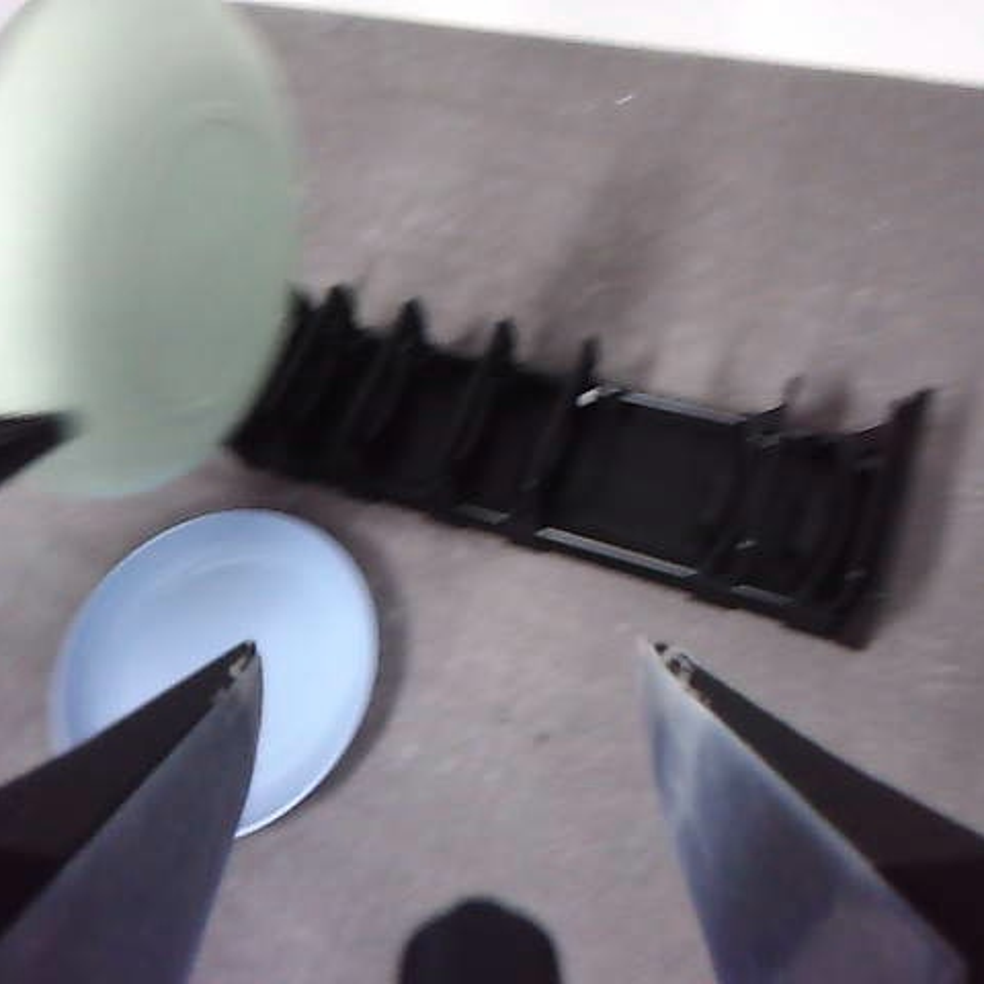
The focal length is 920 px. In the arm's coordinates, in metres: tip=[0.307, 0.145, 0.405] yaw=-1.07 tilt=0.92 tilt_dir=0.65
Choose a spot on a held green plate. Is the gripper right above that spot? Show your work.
Held green plate: at (111, 236)
Where the gripper would land: (615, 953)
Error right in the image: about -0.155 m
Error up in the image: about 0.219 m
Image right, in the arm's axes = (cos(yaw), sin(yaw)) = (cos(-1.07), sin(-1.07)) = (0.480, -0.877)
Image up, in the arm's axes = (-sin(yaw), cos(yaw)) = (0.877, 0.480)
Move = error right * image right + error up * image up = -0.155 * (0.480, -0.877) + 0.219 * (0.877, 0.480) = (0.118, 0.241) m
Goal = tip + move = (0.307, 0.145) + (0.118, 0.241) = (0.425, 0.386) m
Length of the move = sqrt(0.118^2 + 0.241^2) = 0.268 m
Lined up (within 0.02 m)? 0.268 >= 0.02, so no
